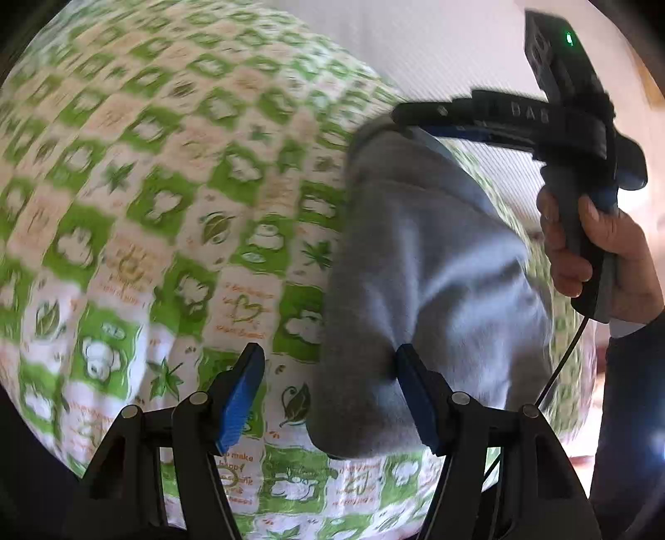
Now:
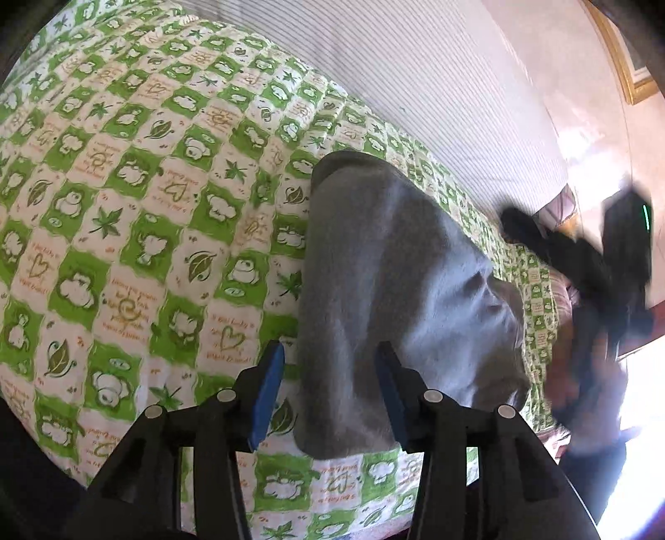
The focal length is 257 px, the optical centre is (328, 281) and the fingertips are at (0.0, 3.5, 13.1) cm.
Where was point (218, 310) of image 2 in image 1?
[233, 277]
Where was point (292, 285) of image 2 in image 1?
[319, 254]
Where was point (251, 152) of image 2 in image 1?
[278, 118]
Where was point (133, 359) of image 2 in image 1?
[129, 327]
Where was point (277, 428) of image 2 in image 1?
[292, 417]
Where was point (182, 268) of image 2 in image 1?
[196, 228]
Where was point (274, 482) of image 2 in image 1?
[285, 481]
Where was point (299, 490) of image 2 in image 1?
[313, 491]
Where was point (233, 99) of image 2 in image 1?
[260, 67]
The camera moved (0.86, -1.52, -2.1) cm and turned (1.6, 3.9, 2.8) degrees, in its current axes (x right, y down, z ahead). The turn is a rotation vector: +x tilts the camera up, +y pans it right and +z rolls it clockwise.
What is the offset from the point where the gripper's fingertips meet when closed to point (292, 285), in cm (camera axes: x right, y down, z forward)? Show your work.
In image 1: (319, 254)
Lens distortion: small
Without the rotation = (319, 254) rotated by (-1.6, -3.9, -2.8) degrees = (300, 262)
Parallax in y = 262 − 285 = -23 px
Pixels from centre = 262 − 281 = -19 px
Depth = (focal length × move down − pixels from centre × move ahead) ÷ parallax = (257 × (-1.52) − (-19) × (-2.1)) ÷ (-23) = (-390.64 − 39.9) ÷ (-23) = -430.54 ÷ (-23) = 18.7 cm
Right of the camera = (x − centre x) × depth ÷ focal length = (292 − 328) × 18.7 ÷ 257 = -2.6 cm
Down from the camera = (y − centre y) × depth ÷ focal length = (285 − 281) × 18.7 ÷ 257 = 0.3 cm
From the fingertips = (right, down, depth) − fingertips = (-2.6, 0.3, 18.7) − (0.0, 3.5, 13.1) = (-2.6, -3.2, 5.6) cm
Between the fingers? no
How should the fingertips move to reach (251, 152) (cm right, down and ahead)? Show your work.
In image 1: (278, 118)
Lens distortion: too large to triangulate
Estimated depth ≈ 21.3 cm
Right of the camera ≈ -7.3 cm
Down from the camera ≈ -12.2 cm
From the fingertips = (right, down, depth) − fingertips = (-7.3, -12.2, 21.3) − (0.0, 3.5, 13.1) = (-7.3, -15.7, 8.2) cm
Between the fingers? no
